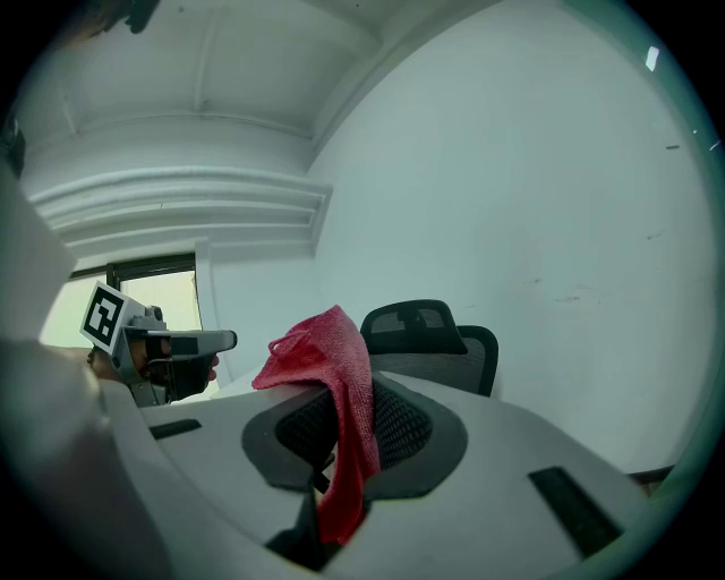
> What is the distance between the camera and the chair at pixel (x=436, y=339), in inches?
around 19 inches
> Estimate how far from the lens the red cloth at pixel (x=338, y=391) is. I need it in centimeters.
around 8 centimeters
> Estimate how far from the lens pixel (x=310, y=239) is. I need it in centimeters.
around 167 centimeters
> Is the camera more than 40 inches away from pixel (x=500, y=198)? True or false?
false
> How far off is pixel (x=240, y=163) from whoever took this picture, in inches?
around 46 inches
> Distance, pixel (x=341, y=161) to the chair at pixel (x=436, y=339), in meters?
around 1.39 meters
